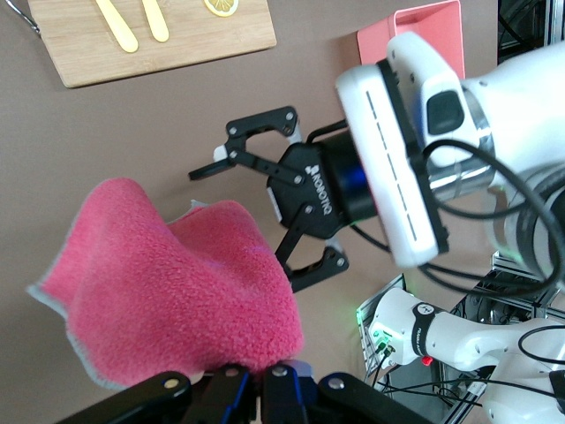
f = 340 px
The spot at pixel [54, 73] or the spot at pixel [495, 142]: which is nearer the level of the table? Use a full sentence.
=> Of the spot at pixel [54, 73] and the spot at pixel [495, 142], the spot at pixel [54, 73] is lower.
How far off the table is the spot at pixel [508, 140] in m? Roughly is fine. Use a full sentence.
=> Relative to the table, the height of the spot at pixel [508, 140] is 0.43 m.
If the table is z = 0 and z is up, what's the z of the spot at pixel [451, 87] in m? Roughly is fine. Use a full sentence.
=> The spot at pixel [451, 87] is 0.42 m above the table.
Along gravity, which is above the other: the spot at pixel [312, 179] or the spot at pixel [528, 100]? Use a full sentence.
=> The one that's higher is the spot at pixel [528, 100].
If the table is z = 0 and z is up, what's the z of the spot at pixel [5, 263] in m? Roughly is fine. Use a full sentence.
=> Measured up from the table, the spot at pixel [5, 263] is at 0.00 m.
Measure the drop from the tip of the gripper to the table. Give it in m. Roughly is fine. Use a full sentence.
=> The fingertips are 0.41 m off the table.
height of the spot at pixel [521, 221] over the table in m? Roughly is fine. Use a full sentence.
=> Measured up from the table, the spot at pixel [521, 221] is at 0.44 m.
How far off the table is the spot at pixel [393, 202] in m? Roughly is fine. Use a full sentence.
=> Relative to the table, the height of the spot at pixel [393, 202] is 0.41 m.
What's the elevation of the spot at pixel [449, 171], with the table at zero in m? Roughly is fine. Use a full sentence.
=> The spot at pixel [449, 171] is 0.41 m above the table.
